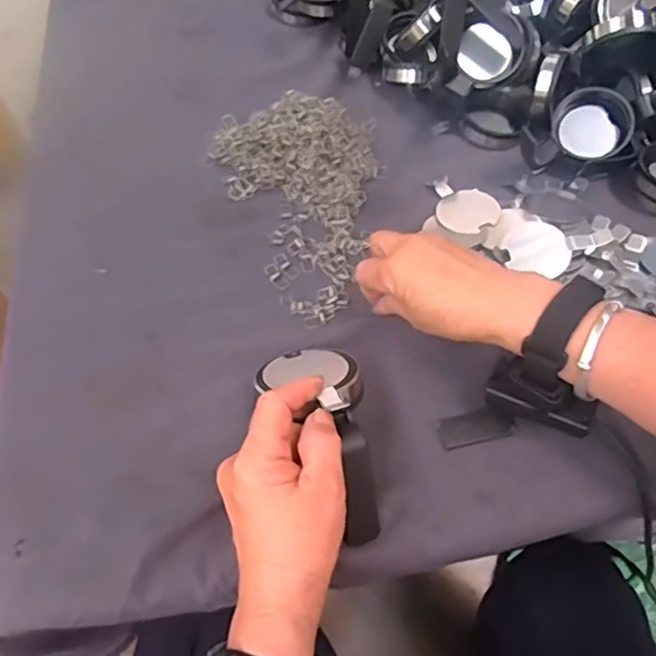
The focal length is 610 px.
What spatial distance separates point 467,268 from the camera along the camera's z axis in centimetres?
40.4

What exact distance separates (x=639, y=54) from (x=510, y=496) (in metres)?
0.429

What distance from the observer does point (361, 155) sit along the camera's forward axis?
0.568 m

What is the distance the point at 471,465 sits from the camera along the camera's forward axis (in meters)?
0.400

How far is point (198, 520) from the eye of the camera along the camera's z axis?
14.84 inches

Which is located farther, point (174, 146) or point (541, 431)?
point (174, 146)

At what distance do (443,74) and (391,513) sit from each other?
16.51 inches

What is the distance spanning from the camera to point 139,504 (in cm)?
37.9

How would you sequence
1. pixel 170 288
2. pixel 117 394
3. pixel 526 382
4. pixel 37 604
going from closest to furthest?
pixel 37 604, pixel 526 382, pixel 117 394, pixel 170 288

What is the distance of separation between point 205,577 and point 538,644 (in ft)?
0.882

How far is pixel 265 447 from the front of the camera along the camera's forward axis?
1.073 feet

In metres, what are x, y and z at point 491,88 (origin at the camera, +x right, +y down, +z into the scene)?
(0.165, -0.241, 0.618)

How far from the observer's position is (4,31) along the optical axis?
1679 mm

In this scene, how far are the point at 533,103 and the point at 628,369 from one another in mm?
368

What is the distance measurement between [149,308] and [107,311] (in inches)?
1.24

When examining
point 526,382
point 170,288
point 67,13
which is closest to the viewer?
point 526,382

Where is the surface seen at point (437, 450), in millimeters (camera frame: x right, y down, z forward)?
(73, 82, 408)

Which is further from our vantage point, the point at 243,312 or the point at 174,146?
the point at 174,146

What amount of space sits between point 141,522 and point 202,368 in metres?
0.114

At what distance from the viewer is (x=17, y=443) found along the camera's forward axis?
1.306 feet

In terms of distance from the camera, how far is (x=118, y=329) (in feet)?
1.510

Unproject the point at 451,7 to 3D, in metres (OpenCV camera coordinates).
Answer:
(0.113, -0.293, 0.562)

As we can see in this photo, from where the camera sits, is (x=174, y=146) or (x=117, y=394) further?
(x=174, y=146)
